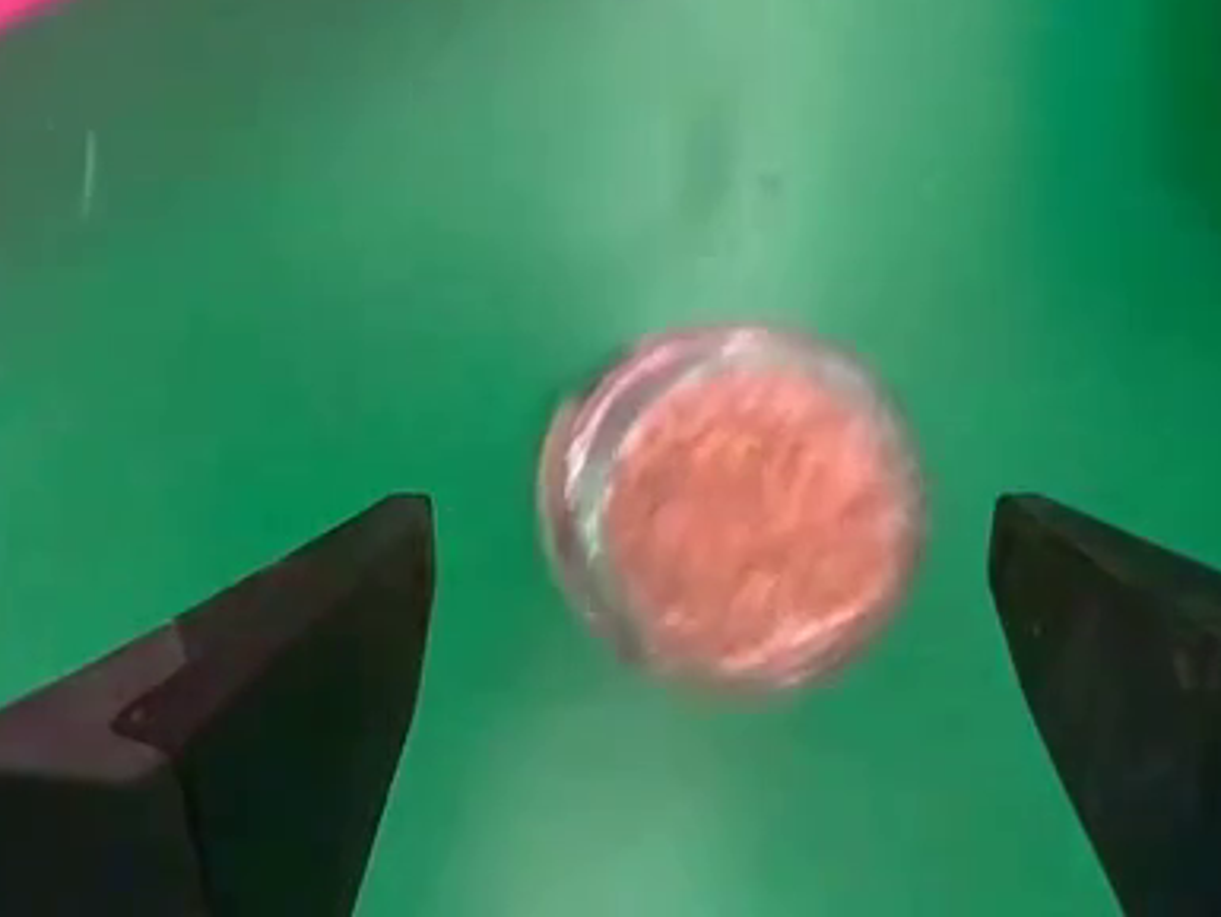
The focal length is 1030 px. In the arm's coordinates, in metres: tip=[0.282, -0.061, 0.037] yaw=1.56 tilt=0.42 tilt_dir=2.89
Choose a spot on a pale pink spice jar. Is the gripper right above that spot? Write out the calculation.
Pale pink spice jar: at (734, 512)
Where the gripper would land: (719, 535)
Offset right in the image ≈ 0.000 m
Offset up in the image ≈ 0.003 m
Image right, in the arm's axes = (cos(yaw), sin(yaw)) = (cos(1.56), sin(1.56)) = (0.011, 1.000)
Image up, in the arm's axes = (-sin(yaw), cos(yaw)) = (-1.000, 0.011)
Move = offset right * image right + offset up * image up = 0.000 * (0.011, 1.000) + 0.003 * (-1.000, 0.011) = (-0.003, 0.000) m
New position = tip + move = (0.282, -0.061) + (-0.003, 0.000) = (0.279, -0.061) m
Length of the move = sqrt((-0.003)^2 + 0.000^2) = 0.003 m
Lined up (within 0.02 m)? 0.003 < 0.02, so yes
